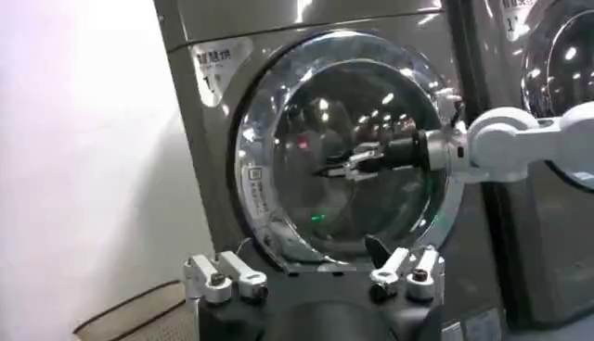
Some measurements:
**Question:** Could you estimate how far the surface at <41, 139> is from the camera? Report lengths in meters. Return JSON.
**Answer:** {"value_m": 1.264}

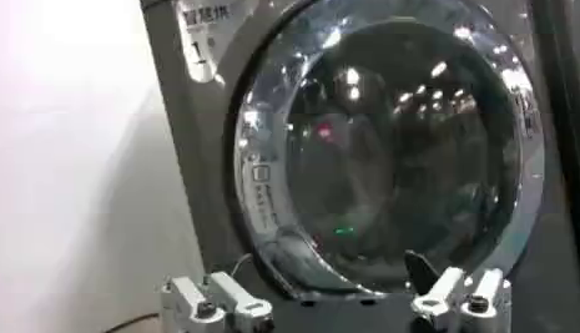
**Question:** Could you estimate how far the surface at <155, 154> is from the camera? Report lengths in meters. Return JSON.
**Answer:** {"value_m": 1.504}

